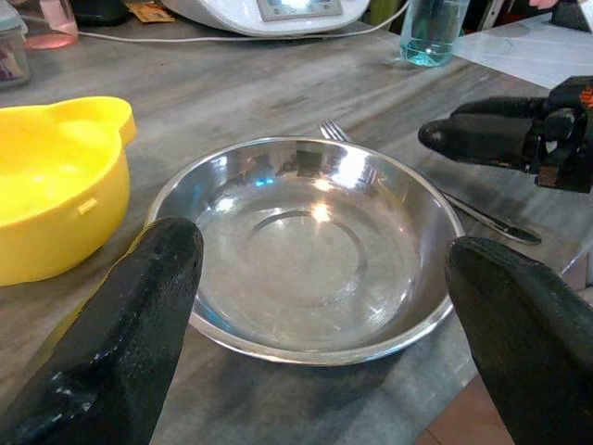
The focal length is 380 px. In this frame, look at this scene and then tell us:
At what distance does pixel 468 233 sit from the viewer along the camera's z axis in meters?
0.24

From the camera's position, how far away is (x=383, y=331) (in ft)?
0.59

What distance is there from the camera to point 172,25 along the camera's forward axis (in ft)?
1.71

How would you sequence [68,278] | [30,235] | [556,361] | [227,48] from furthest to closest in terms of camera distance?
[227,48]
[68,278]
[30,235]
[556,361]

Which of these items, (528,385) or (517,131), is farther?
(517,131)

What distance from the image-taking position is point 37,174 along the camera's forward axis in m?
0.22

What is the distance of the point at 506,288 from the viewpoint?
7.4 cm

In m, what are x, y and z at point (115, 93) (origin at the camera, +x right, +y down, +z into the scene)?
(-0.177, -0.125, 0.355)

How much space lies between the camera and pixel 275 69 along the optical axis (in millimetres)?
430

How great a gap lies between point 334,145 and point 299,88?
0.17 m

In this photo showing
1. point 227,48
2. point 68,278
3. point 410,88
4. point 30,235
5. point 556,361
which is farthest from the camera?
point 227,48

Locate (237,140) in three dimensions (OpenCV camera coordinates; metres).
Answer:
(-0.052, -0.069, 0.308)

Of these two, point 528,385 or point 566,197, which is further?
point 566,197

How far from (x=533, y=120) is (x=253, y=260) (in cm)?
16.8

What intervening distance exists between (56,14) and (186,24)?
0.524 feet

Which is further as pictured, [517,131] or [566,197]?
[566,197]

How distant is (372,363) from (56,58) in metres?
0.45

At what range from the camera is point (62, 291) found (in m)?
0.19

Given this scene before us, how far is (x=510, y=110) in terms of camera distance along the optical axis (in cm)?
23.3

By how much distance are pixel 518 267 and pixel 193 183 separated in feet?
0.60

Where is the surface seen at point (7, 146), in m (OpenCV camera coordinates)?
(-0.164, -0.044, 0.208)

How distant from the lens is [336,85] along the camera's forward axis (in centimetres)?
41.0

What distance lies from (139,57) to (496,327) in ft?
1.53
